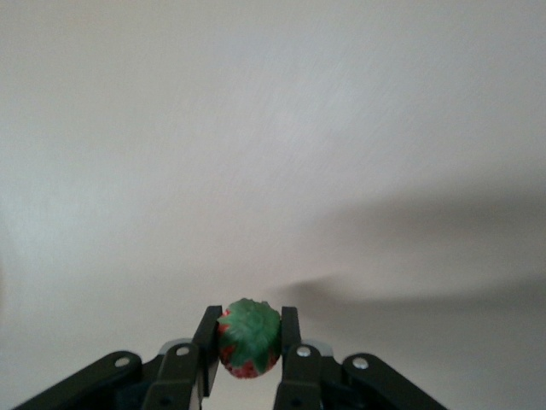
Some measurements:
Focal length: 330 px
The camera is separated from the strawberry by 130 mm.
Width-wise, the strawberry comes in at 26 mm.
